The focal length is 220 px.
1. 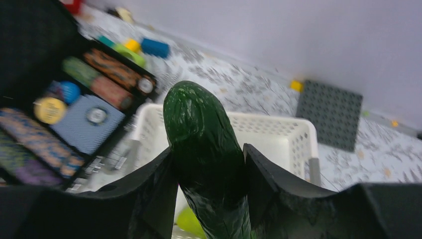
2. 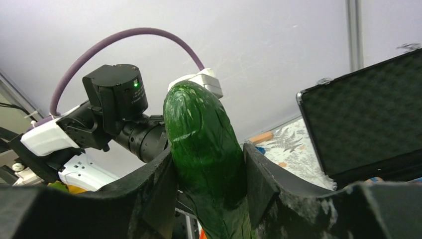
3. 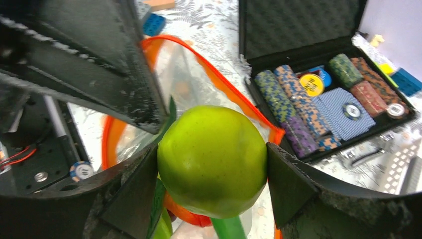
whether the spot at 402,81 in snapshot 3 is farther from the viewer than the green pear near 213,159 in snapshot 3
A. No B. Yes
B.
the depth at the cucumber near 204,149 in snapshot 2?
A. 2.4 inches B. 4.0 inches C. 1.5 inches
B.
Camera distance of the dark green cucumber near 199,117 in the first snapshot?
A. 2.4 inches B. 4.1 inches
B.
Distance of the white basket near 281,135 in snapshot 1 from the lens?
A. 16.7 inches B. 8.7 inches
A.
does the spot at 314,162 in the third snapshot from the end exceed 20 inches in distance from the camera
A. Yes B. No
B.
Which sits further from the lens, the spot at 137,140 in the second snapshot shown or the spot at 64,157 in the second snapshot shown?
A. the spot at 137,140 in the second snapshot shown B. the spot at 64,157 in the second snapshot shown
B.
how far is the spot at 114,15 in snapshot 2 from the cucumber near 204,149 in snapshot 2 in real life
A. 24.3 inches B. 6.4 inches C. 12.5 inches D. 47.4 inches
A.
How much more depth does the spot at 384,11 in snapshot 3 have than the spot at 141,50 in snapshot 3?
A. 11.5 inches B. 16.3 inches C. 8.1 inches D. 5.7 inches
B.
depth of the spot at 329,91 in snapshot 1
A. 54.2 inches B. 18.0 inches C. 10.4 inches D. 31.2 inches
B.
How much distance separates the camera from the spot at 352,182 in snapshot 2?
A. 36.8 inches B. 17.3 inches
B.
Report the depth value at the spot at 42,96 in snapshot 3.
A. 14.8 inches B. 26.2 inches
A.
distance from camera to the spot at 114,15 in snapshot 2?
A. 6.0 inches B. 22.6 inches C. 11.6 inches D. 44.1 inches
B.
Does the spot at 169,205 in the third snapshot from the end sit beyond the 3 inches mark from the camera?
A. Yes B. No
A.
